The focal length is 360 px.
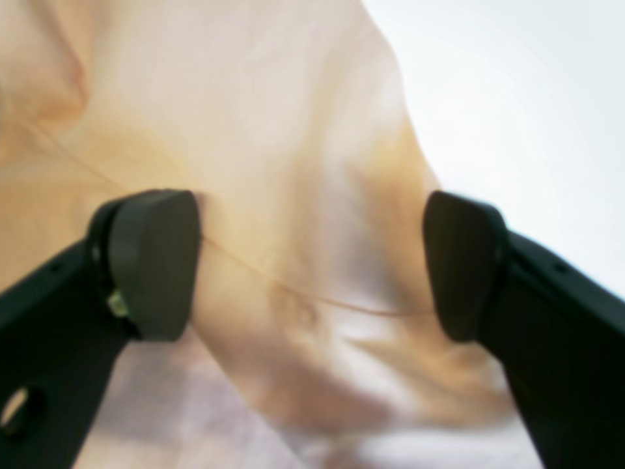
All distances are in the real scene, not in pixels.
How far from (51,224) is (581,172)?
0.557ft

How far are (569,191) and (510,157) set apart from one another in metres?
0.021

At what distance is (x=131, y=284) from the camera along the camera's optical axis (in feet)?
0.231

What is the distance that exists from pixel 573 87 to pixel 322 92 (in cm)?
8.4

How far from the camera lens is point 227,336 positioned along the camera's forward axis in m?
0.098

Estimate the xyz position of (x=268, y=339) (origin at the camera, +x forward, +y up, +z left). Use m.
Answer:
(0.096, -0.028, 0.012)

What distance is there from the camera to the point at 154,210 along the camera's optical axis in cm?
7.7

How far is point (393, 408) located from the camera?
9.2cm

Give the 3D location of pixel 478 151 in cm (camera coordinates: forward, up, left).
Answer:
(11.7, 2.7, -5.4)

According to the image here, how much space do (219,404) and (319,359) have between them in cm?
3.1

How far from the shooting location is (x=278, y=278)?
100 mm

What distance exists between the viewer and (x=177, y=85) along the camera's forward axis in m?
0.111

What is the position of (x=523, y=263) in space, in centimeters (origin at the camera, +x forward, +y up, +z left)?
(6.8, -0.6, -4.0)

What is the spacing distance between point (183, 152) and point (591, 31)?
14.0 centimetres

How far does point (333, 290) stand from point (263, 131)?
0.170 feet

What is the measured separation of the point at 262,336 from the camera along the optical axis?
0.316 ft

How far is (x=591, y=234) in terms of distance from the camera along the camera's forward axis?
112mm

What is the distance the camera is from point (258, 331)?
0.097 meters
